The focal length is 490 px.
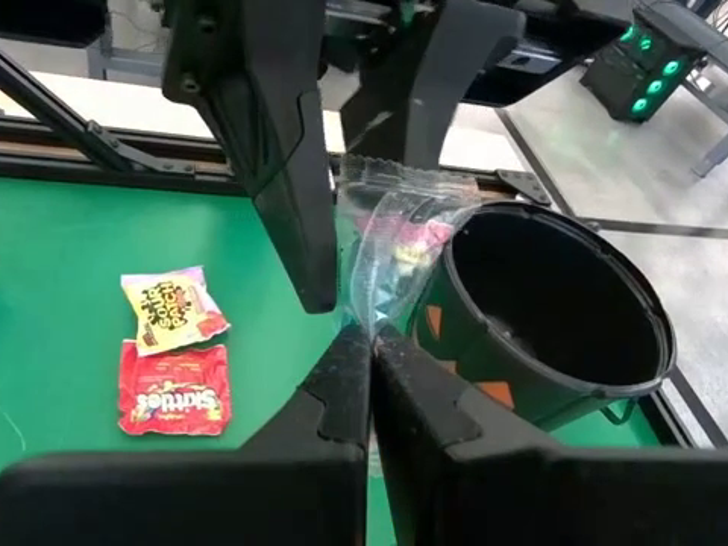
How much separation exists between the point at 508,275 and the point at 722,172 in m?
3.45

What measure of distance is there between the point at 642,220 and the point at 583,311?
2390mm

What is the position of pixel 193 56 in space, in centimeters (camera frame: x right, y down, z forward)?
(-4.4, -5.6, 12.3)

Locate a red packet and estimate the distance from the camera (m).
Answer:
(176,398), 0.352 m

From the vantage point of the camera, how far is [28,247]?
1.300 ft

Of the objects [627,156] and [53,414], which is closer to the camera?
[53,414]

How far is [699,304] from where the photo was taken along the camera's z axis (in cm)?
219.6

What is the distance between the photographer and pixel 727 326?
214.8 cm

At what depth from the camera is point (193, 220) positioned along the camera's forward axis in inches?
18.78

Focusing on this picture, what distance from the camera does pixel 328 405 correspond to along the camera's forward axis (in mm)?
69

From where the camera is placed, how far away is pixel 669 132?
3.36 m

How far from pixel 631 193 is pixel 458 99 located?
9.527 feet

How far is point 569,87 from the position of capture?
3.41 meters

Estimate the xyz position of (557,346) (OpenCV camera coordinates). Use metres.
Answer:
(0.173, 0.066, 0.463)

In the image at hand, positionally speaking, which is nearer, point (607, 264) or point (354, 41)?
point (354, 41)

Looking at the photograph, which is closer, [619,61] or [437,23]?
[437,23]

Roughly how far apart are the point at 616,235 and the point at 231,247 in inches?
89.88

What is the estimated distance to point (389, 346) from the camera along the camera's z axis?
0.306ft
